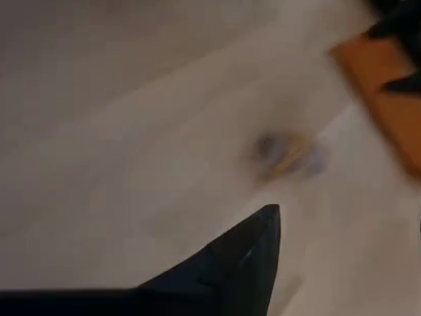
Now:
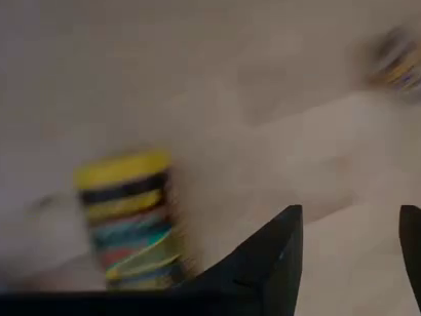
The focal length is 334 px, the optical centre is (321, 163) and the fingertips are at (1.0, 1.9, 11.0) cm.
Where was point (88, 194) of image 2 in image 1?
out of view
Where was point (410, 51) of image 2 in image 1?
[290, 144]
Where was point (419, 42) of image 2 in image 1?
[293, 135]
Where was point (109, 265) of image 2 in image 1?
out of view
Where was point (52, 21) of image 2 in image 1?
out of view
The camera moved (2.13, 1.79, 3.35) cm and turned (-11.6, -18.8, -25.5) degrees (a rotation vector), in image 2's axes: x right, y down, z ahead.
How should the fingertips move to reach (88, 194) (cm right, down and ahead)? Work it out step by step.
In image 1: out of view, so can't triangulate
Depth ≈ 18.8 cm
Right of the camera ≈ -13.3 cm
Down from the camera ≈ 1.8 cm
From the fingertips = (right, down, depth) − fingertips = (-13.3, 1.8, 18.8) − (1.0, 1.9, 11.0) = (-14.3, -0.1, 7.8) cm
Between the fingers? no
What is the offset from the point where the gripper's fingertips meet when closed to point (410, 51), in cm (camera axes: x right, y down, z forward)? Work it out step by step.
In image 1: (290, 144)
Lens distortion: small
Without the rotation = (290, 144) rotated by (11.6, 18.8, 25.5) degrees = (427, 87)
Shift in y = 87 − 51 = 36 px
Pixels from centre = 87 − 163 = -76 px
Depth = (focal length × move down − pixels from centre × move ahead) ÷ shift = (334 × 1.79 − (-76) × 3.35) ÷ 36 = (597.86 − (-254.6)) ÷ 36 = 852.46 ÷ 36 = 23.7 cm
Right of the camera = (x − centre x) × depth ÷ focal length = (410 − 321) × 23.7 ÷ 334 = 6.3 cm
Down from the camera = (y − centre y) × depth ÷ focal length = (51 − 163) × 23.7 ÷ 334 = -7.9 cm
From the fingertips = (right, down, depth) − fingertips = (6.3, -7.9, 23.7) − (1.0, 1.9, 11.0) = (5.3, -9.8, 12.7) cm
Between the fingers? no
